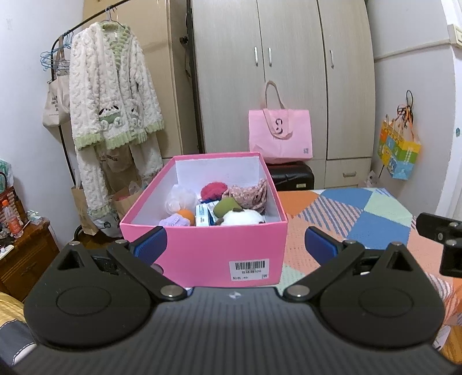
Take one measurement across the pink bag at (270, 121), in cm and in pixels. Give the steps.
Actual span ≈ 31.0 cm
Opposite edges: (248, 123), (310, 120)
Span in pixels = √((310 - 248)² + (123 - 120)²) = 62 px
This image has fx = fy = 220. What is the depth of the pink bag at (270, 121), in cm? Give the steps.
Distance = focal length × actual span / span in pixels = 220 × 31.0 / 62 = 110.0 cm
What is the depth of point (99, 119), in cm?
77.4
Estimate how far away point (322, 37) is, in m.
0.92
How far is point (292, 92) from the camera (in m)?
1.05
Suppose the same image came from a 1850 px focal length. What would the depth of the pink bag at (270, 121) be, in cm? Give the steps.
Distance = focal length × actual span / span in pixels = 1850 × 31.0 / 62 = 925.0 cm
